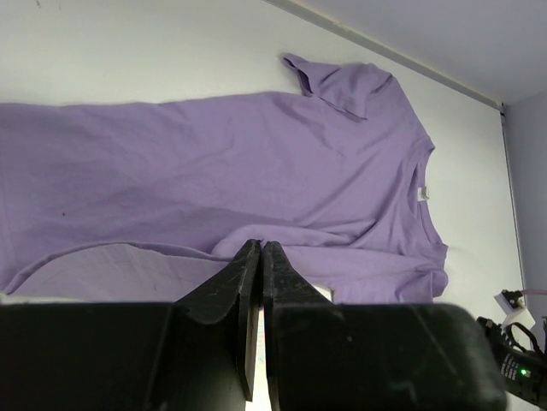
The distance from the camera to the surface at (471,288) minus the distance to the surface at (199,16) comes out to 184 millimetres.
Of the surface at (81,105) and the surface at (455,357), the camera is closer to the surface at (455,357).
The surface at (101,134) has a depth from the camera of 364 millimetres.
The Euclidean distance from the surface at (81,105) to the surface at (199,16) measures 206 millimetres.
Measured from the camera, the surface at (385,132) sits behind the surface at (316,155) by 86 millimetres.
